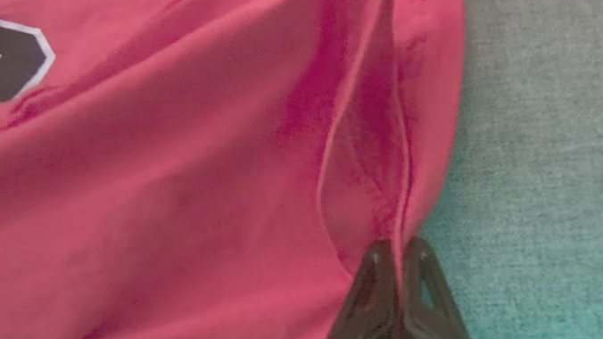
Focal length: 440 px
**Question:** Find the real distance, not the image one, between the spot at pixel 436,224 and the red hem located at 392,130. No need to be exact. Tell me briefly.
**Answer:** Roughly 3 centimeters in a straight line.

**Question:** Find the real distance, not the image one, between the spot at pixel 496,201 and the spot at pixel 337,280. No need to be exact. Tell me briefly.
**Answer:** Roughly 4 centimeters in a straight line.

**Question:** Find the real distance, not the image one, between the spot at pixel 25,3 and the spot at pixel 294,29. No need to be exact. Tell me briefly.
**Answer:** Roughly 11 centimeters in a straight line.

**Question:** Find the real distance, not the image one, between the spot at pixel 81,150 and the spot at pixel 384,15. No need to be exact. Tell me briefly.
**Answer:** Roughly 9 centimeters in a straight line.

